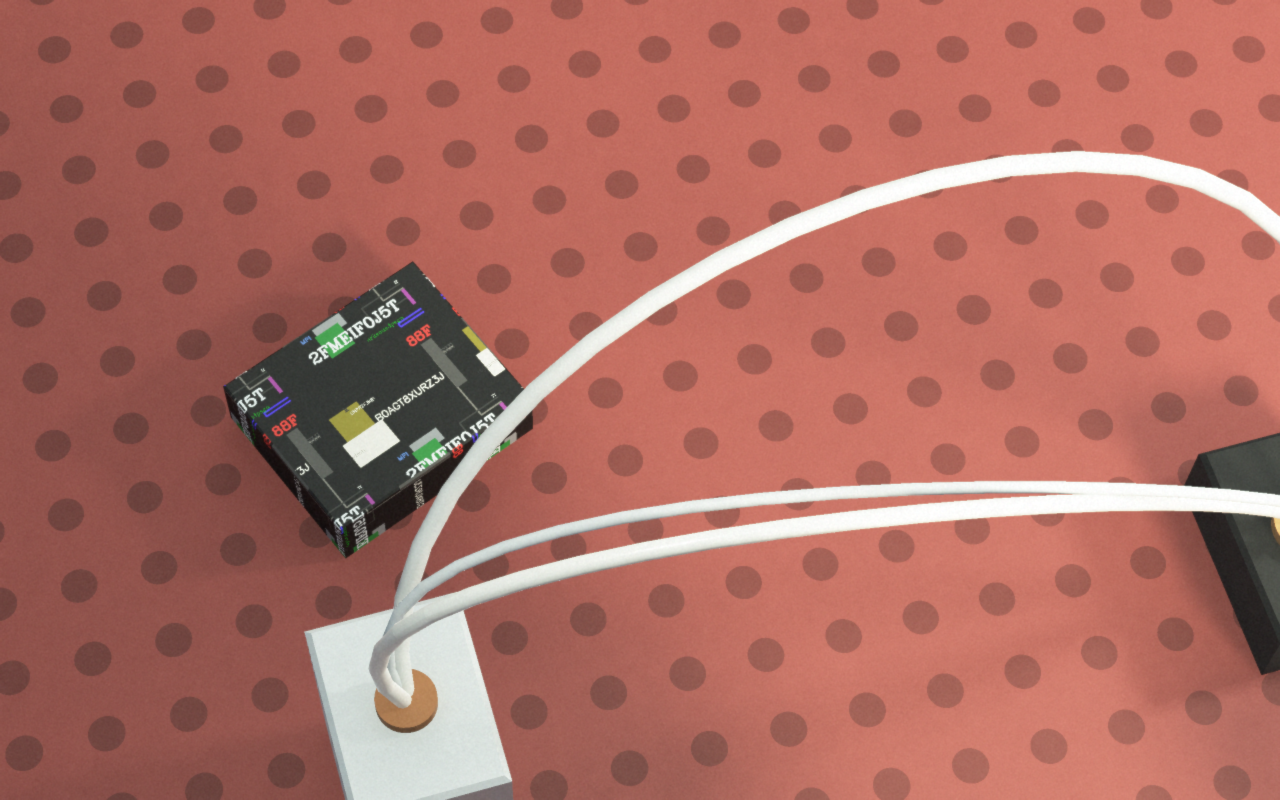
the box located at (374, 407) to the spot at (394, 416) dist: 0.8 cm
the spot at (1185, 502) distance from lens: 88.2 cm
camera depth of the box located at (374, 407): 101.3 cm
